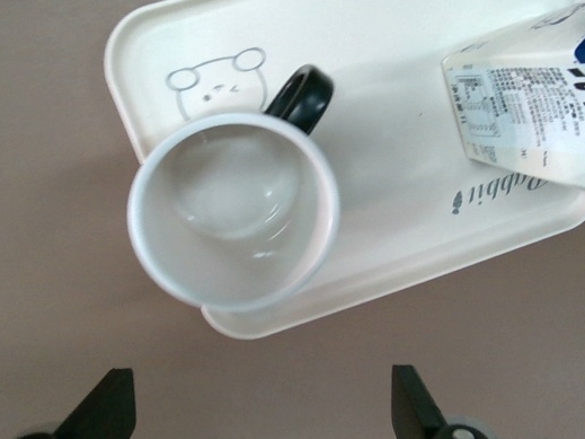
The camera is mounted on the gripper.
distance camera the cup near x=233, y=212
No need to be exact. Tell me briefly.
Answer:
29 cm or so.
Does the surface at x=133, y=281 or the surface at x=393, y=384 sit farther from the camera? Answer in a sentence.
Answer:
The surface at x=133, y=281 is more distant.
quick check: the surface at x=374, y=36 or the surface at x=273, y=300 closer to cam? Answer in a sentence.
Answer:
That's the surface at x=273, y=300.
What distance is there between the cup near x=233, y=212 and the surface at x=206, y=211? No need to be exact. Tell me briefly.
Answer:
Around 2 cm.
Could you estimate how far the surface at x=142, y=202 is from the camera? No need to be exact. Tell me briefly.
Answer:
19 cm, roughly.
